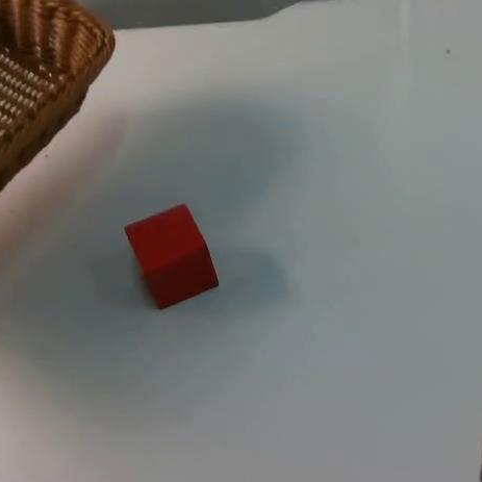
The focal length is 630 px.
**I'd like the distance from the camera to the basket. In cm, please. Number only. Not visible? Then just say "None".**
51.6

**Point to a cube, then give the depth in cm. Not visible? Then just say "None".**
(172, 256), 45.0 cm

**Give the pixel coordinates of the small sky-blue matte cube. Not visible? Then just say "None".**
None

